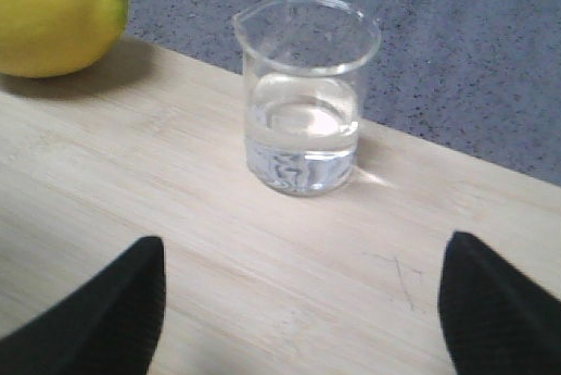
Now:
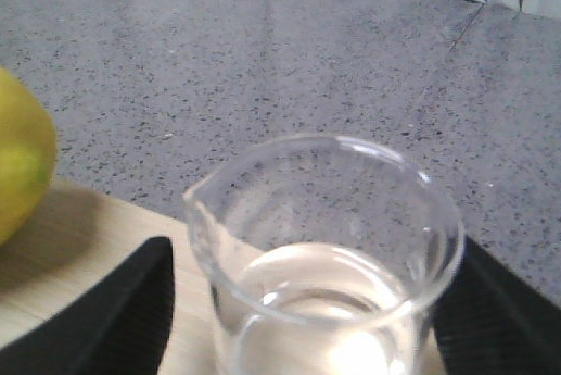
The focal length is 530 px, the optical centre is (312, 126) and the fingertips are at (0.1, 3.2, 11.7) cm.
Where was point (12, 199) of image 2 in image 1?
[107, 27]
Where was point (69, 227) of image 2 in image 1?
[135, 61]
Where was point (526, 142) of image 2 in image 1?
[463, 36]
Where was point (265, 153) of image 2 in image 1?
[275, 4]
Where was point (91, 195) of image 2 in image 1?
[146, 44]
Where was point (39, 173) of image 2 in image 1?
[122, 13]
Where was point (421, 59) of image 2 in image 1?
out of view
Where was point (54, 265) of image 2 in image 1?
[128, 81]
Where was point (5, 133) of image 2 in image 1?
out of view
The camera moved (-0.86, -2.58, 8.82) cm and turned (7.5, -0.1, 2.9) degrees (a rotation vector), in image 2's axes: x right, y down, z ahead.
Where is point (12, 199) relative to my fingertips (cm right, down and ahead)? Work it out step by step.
Same point in image 1: (107, 27)
Lens distortion: small
With the camera's turn undone = (107, 27) rotated by (-7.5, 0.1, -2.9) degrees = (108, 108)
Disparity in x = 108 - 12 = 96 px
Pixels from centre = 108 - 312 = -204 px
Depth = (focal length · move right - pixels from centre · move ahead) / disparity = (530 · (-0.86) - (-204) · 8.82) / 96 = (-455.8 - (-1799.28)) / 96 = 1343.48 / 96 = 14.0 cm
Right of the camera = (x - centre x) · depth / focal length = (12 - 312) · 14.0 / 530 = -7.9 cm
Down from the camera = (y - centre y) · depth / focal length = (199 - 126) · 14.0 / 530 = 1.9 cm
From the fingertips = (right, down, depth) - fingertips = (-7.9, 1.9, 14.0) - (0.1, 3.2, 11.7) = (-8.0, -1.3, 2.3) cm
Is that point where the fingertips would close? no
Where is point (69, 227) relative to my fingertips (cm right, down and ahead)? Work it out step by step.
Same point in image 1: (135, 61)
Lens distortion: small
With the camera's turn undone = (135, 61) rotated by (-7.5, 0.1, -2.9) degrees = (136, 140)
Disparity in y = 140 - 227 = -87 px
Pixels from centre = 140 - 126 = 14 px
Depth = (focal length · move down - pixels from centre · move ahead) / disparity = (530 · (-2.58) - 14 · 8.82) / (-87) = (-1367.4 - 123.48) / (-87) = -1490.88 / (-87) = 17.1 cm
Right of the camera ≈ -7.7 cm
Down from the camera ≈ 3.2 cm
From the fingertips = (right, down, depth) - fingertips = (-7.7, 3.2, 17.1) - (0.1, 3.2, 11.7) = (-7.8, 0.0, 5.4) cm
Is that point where the fingertips would close? no
